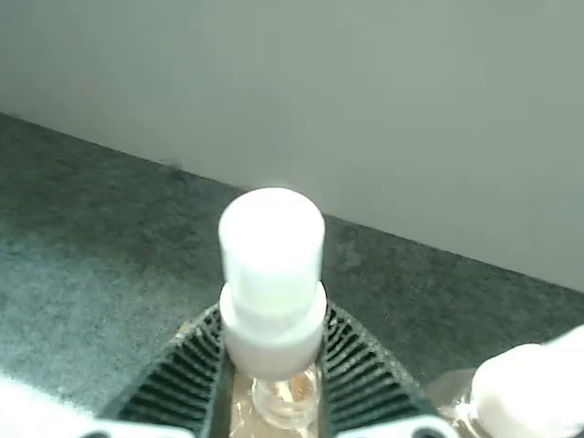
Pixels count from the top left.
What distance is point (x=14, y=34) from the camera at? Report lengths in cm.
32.0 cm, roughly.
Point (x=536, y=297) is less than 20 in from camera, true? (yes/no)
Yes
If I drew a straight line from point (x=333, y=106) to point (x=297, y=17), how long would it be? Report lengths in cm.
About 5.4 cm apart.
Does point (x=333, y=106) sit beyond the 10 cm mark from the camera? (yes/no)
Yes
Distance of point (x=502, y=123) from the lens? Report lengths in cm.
Close to 22.8 cm.
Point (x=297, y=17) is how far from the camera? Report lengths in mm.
Close to 231 mm.
